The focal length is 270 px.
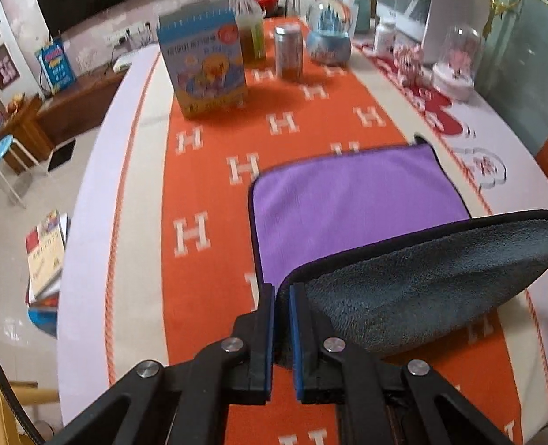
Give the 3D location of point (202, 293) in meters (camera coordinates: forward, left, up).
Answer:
(0.278, 0.076, -0.077)

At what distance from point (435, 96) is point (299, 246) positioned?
46.6cm

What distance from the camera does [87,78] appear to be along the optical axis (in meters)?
1.55

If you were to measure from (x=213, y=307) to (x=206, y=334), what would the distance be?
0.098 ft

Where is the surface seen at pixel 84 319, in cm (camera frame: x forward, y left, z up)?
(26.2, 23.7, -12.1)

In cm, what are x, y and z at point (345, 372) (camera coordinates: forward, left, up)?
(6.5, -2.0, -4.1)

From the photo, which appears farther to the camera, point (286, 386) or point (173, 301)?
point (173, 301)

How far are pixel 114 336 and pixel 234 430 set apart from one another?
0.17m

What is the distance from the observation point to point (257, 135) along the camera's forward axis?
0.40 metres

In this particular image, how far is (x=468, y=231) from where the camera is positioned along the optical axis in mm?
150

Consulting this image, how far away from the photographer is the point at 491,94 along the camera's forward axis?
1.747 ft

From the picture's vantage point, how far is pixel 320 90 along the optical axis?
18.18 inches

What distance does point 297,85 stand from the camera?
18.69 inches

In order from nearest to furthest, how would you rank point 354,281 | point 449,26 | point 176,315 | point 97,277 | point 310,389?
point 310,389 → point 354,281 → point 176,315 → point 97,277 → point 449,26

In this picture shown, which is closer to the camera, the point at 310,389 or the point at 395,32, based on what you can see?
the point at 310,389

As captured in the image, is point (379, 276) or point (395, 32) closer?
point (379, 276)

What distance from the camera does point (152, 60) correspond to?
625mm

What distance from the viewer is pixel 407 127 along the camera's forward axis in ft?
1.32

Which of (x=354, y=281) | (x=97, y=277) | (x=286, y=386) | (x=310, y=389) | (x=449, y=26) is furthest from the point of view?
(x=449, y=26)

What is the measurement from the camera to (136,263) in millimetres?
301

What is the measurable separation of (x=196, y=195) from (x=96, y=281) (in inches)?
6.96

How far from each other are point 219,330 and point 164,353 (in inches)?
2.64

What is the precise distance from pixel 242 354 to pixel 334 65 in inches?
23.83
